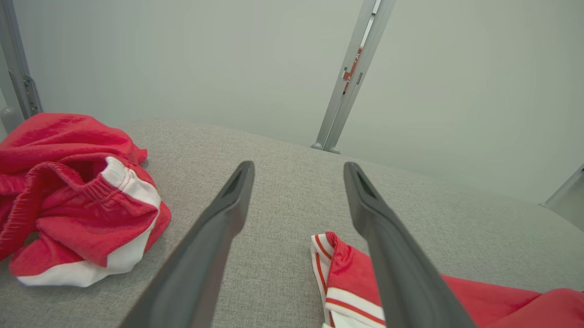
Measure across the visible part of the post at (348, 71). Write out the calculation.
Actual size ≈ 7.9 cm
Edges: (339, 69), (364, 77)
Apparent size = √((364 − 339)² + (77 − 69)²) = 26 px
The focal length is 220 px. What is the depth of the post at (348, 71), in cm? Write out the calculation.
Depth = focal length × actual size / apparent size = 220 × 7.9 / 26 = 66.8 cm
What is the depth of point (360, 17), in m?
0.591
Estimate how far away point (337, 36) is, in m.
0.616
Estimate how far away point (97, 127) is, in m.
0.196
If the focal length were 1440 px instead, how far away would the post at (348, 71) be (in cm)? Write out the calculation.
Depth = focal length × actual size / apparent size = 1440 × 7.9 / 26 = 437.5 cm
